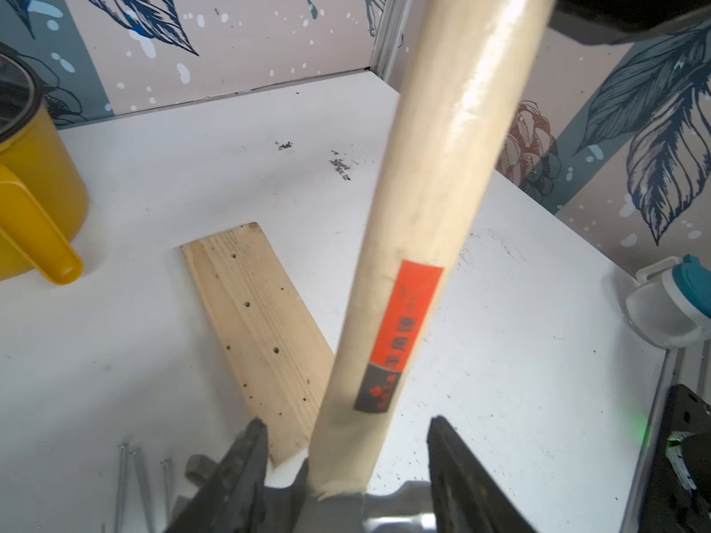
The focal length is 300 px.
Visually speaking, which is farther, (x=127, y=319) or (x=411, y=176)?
(x=127, y=319)

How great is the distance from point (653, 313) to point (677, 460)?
0.180 m

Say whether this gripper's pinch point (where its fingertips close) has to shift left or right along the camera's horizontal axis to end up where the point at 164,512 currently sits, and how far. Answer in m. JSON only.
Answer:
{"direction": "left", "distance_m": 0.133}

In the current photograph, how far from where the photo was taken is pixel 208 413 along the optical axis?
250 millimetres

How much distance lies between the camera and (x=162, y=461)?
0.226 meters

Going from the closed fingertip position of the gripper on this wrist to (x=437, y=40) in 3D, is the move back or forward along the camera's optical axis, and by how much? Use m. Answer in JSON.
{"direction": "back", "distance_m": 0.021}

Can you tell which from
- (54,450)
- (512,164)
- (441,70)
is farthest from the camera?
(512,164)

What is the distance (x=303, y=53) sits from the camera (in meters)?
0.591

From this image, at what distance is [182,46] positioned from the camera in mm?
443

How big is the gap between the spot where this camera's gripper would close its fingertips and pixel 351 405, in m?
0.017

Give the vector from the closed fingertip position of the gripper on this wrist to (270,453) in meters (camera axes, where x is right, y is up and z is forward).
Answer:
(-0.058, -0.076, 0.118)

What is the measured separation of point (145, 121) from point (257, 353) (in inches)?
15.04

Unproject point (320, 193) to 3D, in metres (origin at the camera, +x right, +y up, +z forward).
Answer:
(-0.051, 0.098, 0.427)

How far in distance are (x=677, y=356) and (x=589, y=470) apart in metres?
0.252

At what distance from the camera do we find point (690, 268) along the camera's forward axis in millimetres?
407

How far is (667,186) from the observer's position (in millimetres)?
469

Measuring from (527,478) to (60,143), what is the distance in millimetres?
522

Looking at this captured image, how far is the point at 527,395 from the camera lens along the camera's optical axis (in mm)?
339

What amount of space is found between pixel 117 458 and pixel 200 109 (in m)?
0.447

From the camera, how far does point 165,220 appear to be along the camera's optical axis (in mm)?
339

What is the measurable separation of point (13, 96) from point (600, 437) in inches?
24.29

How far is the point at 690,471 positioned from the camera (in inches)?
12.38

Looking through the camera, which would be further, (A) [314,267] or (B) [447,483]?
(A) [314,267]

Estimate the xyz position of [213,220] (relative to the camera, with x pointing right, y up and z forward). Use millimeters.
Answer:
(-172, 53, 356)

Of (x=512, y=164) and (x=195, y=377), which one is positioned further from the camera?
(x=512, y=164)

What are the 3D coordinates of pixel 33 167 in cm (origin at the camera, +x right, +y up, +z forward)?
(-25.3, 7.3, 22.5)

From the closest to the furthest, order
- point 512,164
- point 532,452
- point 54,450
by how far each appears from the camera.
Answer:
point 54,450 < point 532,452 < point 512,164
